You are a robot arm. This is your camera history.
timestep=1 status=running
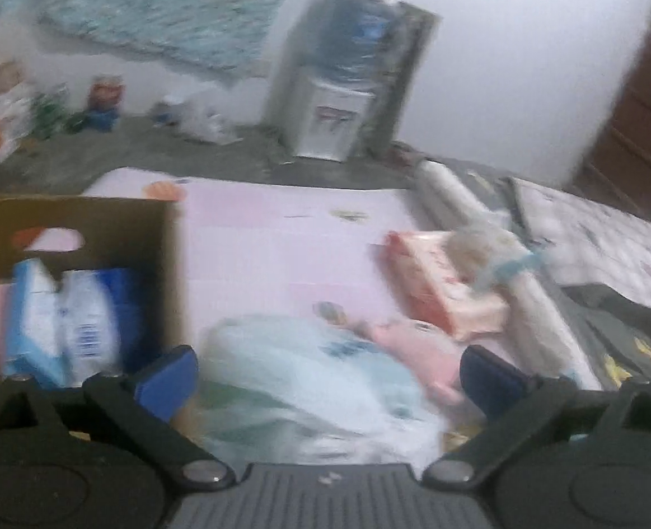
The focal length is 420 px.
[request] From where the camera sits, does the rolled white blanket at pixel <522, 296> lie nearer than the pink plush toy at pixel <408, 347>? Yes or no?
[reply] no
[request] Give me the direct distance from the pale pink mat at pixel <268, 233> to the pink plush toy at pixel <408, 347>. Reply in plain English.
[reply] The Euclidean distance from the pale pink mat at pixel <268, 233> to the pink plush toy at pixel <408, 347> measures 275 millimeters.
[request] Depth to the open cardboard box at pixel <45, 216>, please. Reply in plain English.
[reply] From the viewpoint of this photo, the open cardboard box at pixel <45, 216> is 335 millimeters away.
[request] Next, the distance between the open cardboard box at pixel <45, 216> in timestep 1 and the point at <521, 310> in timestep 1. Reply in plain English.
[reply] The direct distance between the open cardboard box at pixel <45, 216> in timestep 1 and the point at <521, 310> in timestep 1 works out to 582 millimeters.
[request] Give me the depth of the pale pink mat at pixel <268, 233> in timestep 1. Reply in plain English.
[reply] The depth of the pale pink mat at pixel <268, 233> in timestep 1 is 587 millimeters.
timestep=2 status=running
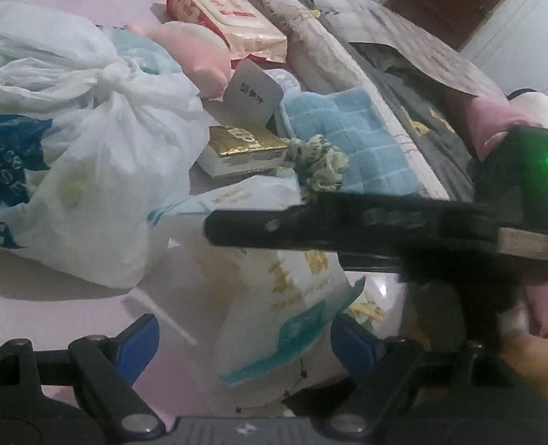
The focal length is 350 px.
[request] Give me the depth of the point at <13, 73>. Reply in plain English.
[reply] Along the camera's viewing axis, the point at <13, 73> is 143 millimeters out.
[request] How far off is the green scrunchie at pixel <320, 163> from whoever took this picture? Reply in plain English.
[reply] The camera sees the green scrunchie at pixel <320, 163> at a depth of 320 millimeters.
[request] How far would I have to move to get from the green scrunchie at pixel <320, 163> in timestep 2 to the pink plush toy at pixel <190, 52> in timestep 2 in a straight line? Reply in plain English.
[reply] A string stretched from the green scrunchie at pixel <320, 163> in timestep 2 to the pink plush toy at pixel <190, 52> in timestep 2 would measure 153 millimeters.
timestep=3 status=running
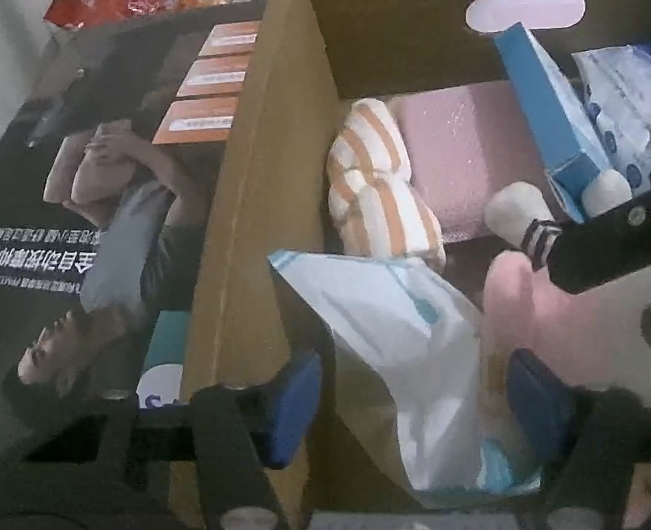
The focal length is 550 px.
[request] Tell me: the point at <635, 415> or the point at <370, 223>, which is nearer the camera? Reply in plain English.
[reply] Of the point at <635, 415> and the point at <370, 223>, the camera is closer to the point at <635, 415>.
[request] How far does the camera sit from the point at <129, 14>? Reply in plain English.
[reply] The camera sees the point at <129, 14> at a depth of 1150 millimeters.
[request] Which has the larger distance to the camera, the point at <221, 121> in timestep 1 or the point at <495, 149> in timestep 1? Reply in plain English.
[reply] Seen from the camera, of the point at <221, 121> in timestep 1 and the point at <495, 149> in timestep 1 the further one is the point at <495, 149> in timestep 1.
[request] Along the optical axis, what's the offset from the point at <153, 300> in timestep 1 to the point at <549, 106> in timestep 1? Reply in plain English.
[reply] Along the depth axis, the point at <549, 106> in timestep 1 lies beyond the point at <153, 300> in timestep 1 by 1828 millimeters.
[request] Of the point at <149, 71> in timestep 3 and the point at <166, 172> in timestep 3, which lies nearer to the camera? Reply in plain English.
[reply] The point at <149, 71> in timestep 3 and the point at <166, 172> in timestep 3 differ in depth, and the closer of them is the point at <166, 172> in timestep 3.
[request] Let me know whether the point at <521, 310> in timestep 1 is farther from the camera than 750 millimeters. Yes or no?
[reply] no
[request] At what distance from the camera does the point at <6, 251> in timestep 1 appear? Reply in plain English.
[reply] The camera is separated from the point at <6, 251> in timestep 1 by 336 millimeters.
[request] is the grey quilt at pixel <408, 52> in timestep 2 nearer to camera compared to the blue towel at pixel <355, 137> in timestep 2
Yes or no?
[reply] no
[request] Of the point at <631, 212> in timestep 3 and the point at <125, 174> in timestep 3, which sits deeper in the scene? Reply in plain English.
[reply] Seen from the camera, of the point at <631, 212> in timestep 3 and the point at <125, 174> in timestep 3 the further one is the point at <125, 174> in timestep 3.
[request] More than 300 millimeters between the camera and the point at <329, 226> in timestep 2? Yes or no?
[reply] no
